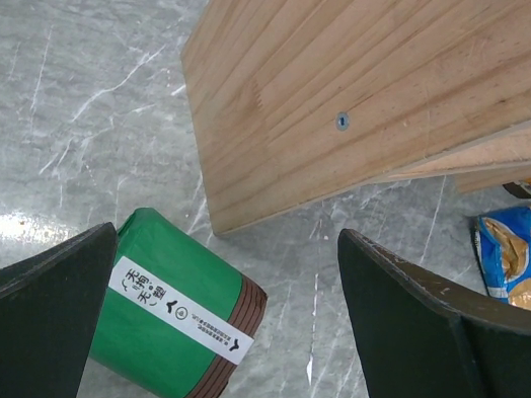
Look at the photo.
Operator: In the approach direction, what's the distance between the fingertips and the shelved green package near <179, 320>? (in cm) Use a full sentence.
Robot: The axial distance from the jaws to the shelved green package near <179, 320> is 1.3 centimetres.
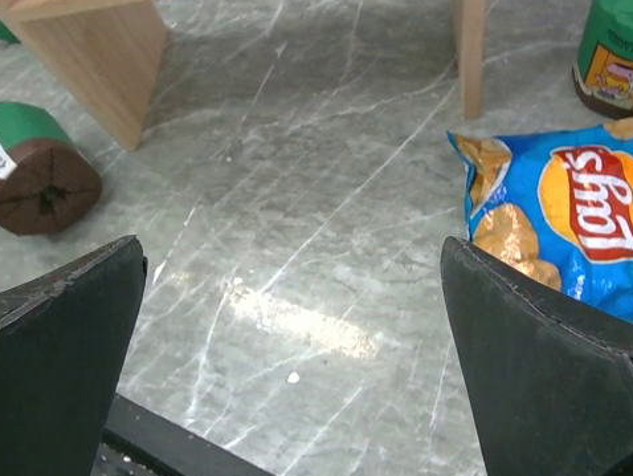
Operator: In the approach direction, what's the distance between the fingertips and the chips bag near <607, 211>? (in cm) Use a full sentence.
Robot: The axial distance from the jaws to the chips bag near <607, 211> is 17.2 centimetres.
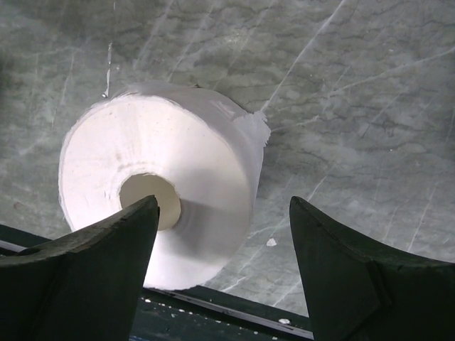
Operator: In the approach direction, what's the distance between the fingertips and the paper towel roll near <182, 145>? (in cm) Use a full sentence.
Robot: The axial distance from the jaws to the paper towel roll near <182, 145> is 1.4 centimetres.
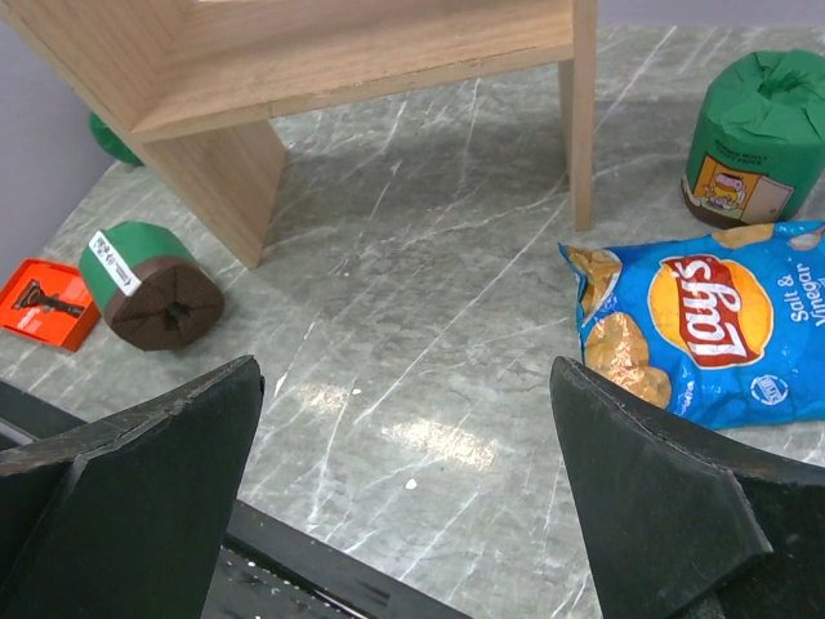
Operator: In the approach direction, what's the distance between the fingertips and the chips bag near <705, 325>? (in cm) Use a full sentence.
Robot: The axial distance from the jaws to the chips bag near <705, 325> is 17.4 centimetres.
